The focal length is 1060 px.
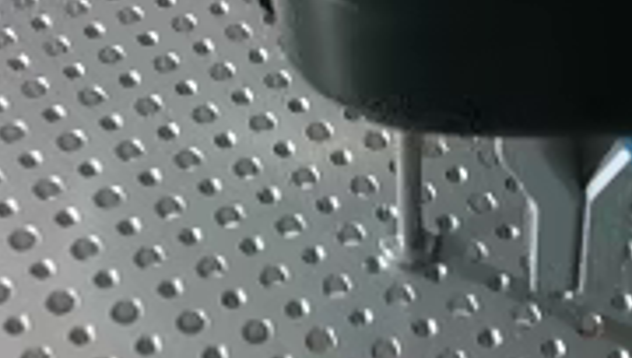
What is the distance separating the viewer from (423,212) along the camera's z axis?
1.153 feet

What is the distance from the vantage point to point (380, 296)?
334 mm

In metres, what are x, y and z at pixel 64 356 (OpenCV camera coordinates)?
(-0.073, 0.053, 0.332)

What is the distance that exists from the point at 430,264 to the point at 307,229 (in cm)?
4.2

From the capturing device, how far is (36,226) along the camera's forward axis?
1.182ft

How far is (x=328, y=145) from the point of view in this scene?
0.370 meters

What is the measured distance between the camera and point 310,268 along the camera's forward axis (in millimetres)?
343

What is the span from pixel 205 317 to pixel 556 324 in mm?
108

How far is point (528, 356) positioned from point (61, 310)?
14.4 cm

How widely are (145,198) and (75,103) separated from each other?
50 mm

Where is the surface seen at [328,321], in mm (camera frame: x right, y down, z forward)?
(4, 44, 331)

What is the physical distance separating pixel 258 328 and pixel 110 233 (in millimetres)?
59

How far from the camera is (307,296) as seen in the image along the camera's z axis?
337 mm

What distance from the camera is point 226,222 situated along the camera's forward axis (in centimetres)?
36.0

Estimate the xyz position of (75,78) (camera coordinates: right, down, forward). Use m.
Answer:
(-0.083, -0.035, 0.397)

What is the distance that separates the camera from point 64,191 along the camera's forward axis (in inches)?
14.48

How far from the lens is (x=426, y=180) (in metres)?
0.358
